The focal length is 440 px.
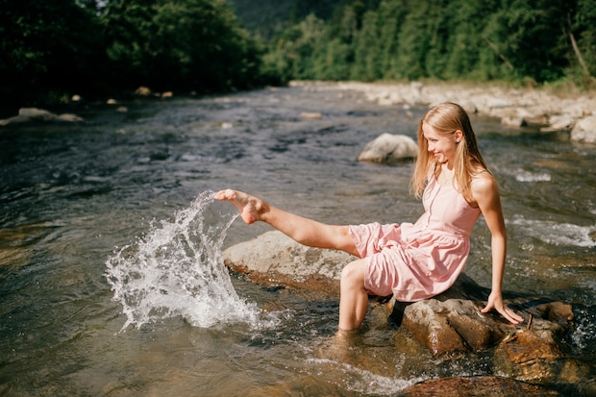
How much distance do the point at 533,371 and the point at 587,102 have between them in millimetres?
20578

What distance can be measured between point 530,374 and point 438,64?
52322 millimetres

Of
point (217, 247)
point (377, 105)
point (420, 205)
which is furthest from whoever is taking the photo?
point (377, 105)

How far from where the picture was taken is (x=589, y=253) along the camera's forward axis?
16.1 ft

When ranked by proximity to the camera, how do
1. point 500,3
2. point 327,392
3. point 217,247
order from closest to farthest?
1. point 327,392
2. point 217,247
3. point 500,3

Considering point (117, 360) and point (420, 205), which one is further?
point (420, 205)

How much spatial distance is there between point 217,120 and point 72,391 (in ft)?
53.7

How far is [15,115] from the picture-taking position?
17.0 meters

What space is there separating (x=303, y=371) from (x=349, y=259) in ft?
5.47

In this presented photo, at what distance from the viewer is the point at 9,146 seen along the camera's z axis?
37.6 ft

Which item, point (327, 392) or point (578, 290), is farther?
point (578, 290)

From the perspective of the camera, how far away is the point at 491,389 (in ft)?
8.41

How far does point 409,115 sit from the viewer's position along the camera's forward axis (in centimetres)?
2028

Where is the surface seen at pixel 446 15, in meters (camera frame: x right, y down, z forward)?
(16.96, -20.86, 49.88)

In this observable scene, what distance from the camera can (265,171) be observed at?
31.2 feet

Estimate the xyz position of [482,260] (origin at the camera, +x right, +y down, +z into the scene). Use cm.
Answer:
(206, 69, 489)

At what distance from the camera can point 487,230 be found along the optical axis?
5.84m

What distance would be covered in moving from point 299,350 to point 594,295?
278 centimetres

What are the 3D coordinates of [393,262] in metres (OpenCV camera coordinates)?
(0.68, 0.46, 3.13)

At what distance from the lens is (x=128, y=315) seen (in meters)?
3.64

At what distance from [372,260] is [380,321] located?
0.69 meters

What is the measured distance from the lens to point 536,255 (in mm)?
4922

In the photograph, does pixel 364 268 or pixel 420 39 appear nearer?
pixel 364 268
